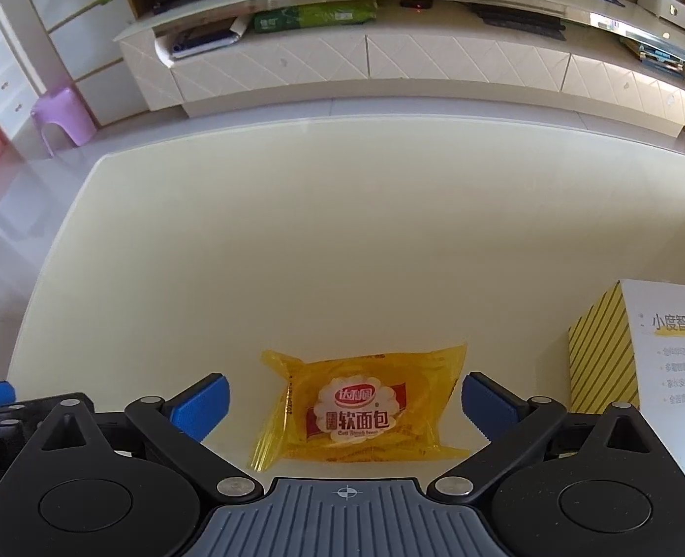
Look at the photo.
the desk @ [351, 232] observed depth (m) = 0.26
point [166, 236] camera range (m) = 0.29
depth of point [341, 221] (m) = 0.27
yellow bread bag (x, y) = [358, 412]
